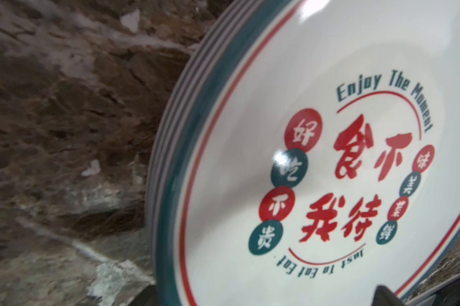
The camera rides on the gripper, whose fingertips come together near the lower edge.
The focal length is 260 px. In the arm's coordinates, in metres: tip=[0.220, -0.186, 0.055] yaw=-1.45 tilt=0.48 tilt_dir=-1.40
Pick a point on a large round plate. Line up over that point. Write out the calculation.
Large round plate: pixel (340, 114)
Going straight down, the gripper lands at: (239, 261)
Offset right in the picture: about 0.050 m
Offset up in the picture: about 0.053 m
Picture right, in the arm's axes = (cos(yaw), sin(yaw)) = (cos(-1.45), sin(-1.45)) = (0.121, -0.993)
Picture up, in the arm's axes = (-sin(yaw), cos(yaw)) = (0.993, 0.121)
Move = offset right * picture right + offset up * picture up = 0.050 * (0.121, -0.993) + 0.053 * (0.993, 0.121) = (0.059, -0.043) m
Target = tip + move = (0.220, -0.186) + (0.059, -0.043) = (0.279, -0.229) m
Distance to move = sqrt(0.059^2 + (-0.043)^2) = 0.073 m
Lined up already (within 0.02 m)? 0.073 >= 0.02, so no
